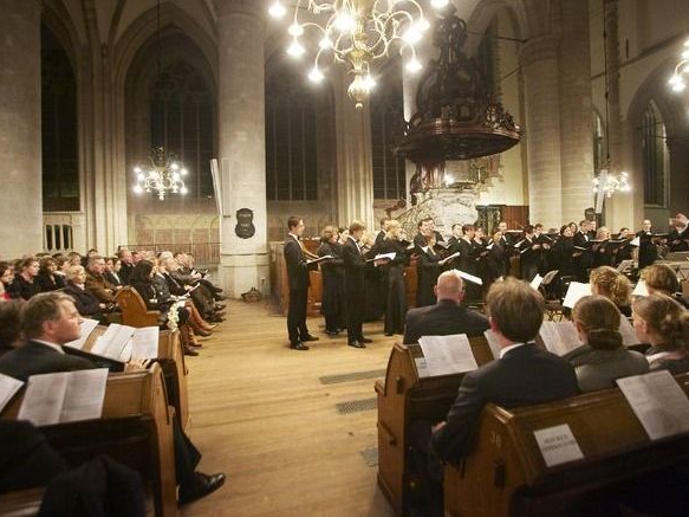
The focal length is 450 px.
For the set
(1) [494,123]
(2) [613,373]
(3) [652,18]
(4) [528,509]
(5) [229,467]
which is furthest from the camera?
(3) [652,18]

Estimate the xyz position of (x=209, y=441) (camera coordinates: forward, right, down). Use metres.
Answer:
(3.17, -0.95, 1.30)

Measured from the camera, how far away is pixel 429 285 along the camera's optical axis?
6883mm

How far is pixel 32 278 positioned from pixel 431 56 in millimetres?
11170

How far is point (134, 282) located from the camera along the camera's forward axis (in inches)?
237

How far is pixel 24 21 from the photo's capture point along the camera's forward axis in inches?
316

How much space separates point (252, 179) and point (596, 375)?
9604 mm

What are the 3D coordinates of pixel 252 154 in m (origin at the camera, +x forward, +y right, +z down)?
(10.56, -2.17, -2.46)

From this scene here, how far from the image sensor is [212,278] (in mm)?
15241

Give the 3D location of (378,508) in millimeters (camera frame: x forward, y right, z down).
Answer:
(2334, 180, 1306)

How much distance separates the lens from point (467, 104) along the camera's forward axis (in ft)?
26.3

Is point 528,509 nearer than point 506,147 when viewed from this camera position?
Yes

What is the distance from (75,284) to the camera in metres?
5.35

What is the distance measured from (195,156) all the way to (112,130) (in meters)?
2.88

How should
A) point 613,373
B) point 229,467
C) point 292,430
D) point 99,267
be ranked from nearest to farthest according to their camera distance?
point 613,373, point 229,467, point 292,430, point 99,267

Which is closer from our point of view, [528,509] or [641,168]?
[528,509]

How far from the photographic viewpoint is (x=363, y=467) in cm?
273

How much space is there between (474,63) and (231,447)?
317 inches

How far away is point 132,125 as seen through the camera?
16177 millimetres

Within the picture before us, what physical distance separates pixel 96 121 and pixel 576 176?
14.7 meters

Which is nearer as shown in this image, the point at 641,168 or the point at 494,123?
the point at 494,123

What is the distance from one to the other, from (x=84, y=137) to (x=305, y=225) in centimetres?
781

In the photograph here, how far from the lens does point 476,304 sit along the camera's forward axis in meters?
8.32
